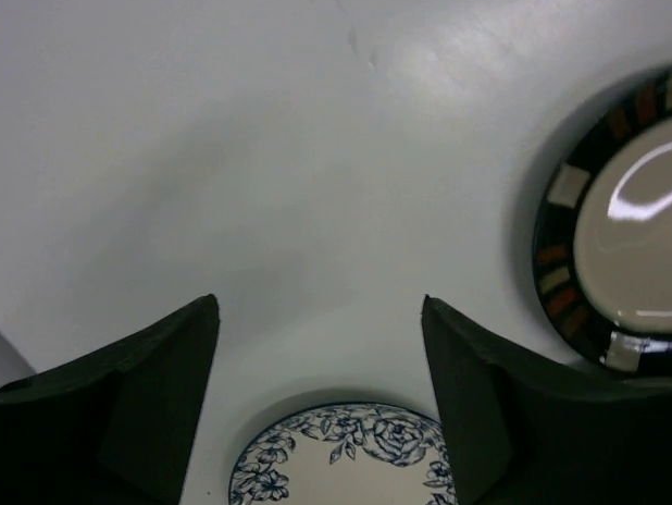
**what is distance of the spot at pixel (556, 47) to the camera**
About 10.3 inches.

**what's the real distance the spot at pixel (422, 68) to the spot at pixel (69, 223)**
About 10.7 inches.

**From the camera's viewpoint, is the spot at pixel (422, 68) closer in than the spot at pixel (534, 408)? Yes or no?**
No.

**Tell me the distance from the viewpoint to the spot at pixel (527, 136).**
About 11.0 inches.

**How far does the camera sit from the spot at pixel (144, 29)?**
About 10.5 inches.

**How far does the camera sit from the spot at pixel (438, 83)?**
About 10.7 inches.

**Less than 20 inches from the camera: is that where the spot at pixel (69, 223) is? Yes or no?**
Yes.

